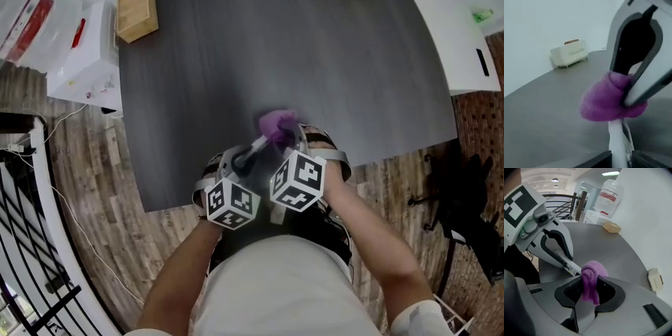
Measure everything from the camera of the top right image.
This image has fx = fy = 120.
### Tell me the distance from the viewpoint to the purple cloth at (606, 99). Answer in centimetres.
Approximately 12 centimetres.

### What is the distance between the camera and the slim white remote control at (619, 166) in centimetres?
Approximately 9 centimetres.

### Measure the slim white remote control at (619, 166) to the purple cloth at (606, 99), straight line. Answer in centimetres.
Approximately 7 centimetres.

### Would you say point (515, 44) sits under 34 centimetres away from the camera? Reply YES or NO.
NO.

